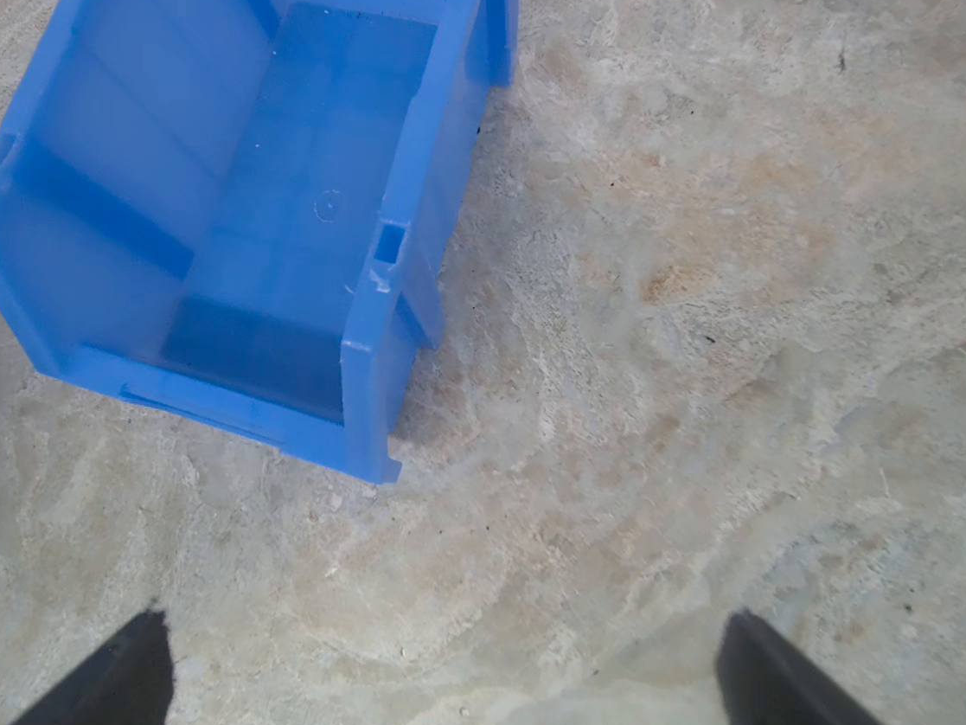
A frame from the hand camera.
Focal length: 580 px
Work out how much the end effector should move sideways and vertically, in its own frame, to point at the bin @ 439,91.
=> left 0.009 meters, up 0.064 meters
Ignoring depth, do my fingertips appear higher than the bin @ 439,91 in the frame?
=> no
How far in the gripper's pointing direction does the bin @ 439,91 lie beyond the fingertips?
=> 0.135 meters
